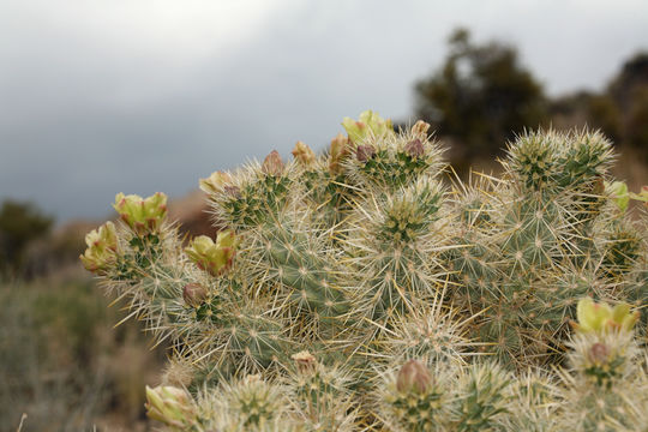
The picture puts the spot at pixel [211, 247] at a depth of 22.6 inches.
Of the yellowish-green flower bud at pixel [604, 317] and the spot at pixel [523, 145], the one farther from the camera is the spot at pixel [523, 145].
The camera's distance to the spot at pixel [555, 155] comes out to 23.2 inches.
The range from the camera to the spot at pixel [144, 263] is 25.1 inches.
